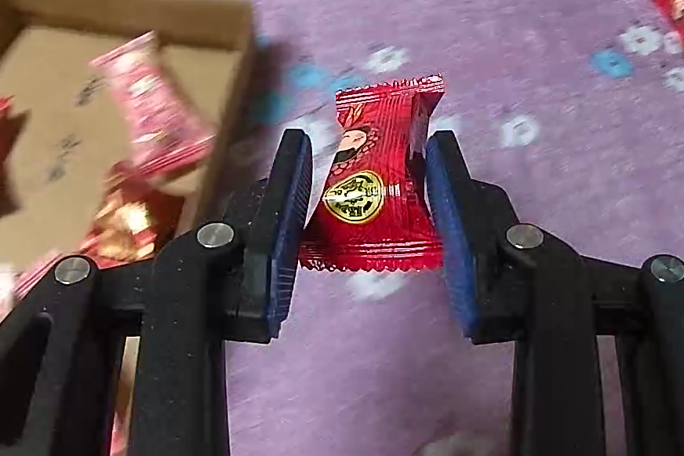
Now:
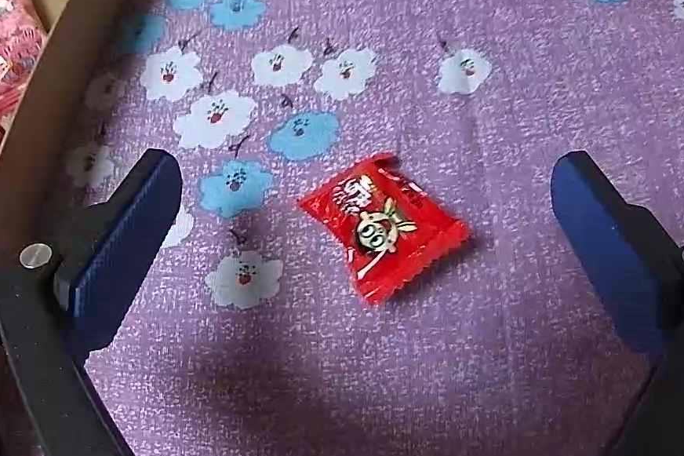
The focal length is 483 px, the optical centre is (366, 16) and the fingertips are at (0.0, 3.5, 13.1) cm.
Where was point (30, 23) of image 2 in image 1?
[177, 98]
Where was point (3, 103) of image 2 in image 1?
[158, 165]
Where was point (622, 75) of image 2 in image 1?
[627, 130]
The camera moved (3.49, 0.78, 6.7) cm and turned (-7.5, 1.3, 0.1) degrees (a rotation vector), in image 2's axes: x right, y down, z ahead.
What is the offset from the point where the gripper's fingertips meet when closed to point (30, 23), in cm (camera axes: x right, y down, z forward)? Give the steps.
In image 1: (177, 98)
Lens distortion: too large to triangulate
Estimated depth ≈ 16.1 cm
Right of the camera ≈ -13.6 cm
Down from the camera ≈ 0.3 cm
Offset = (right, down, depth) - fingertips = (-13.6, 0.3, 16.1) - (0.0, 3.5, 13.1) = (-13.6, -3.2, 3.0) cm
Between the fingers? no
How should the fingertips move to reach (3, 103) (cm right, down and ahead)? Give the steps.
In image 1: (158, 165)
Lens distortion: too large to triangulate
Estimated depth ≈ 14.0 cm
Right of the camera ≈ -13.5 cm
Down from the camera ≈ 3.2 cm
Offset = (right, down, depth) - fingertips = (-13.5, 3.2, 14.0) - (0.0, 3.5, 13.1) = (-13.5, -0.3, 0.9) cm
Between the fingers? no
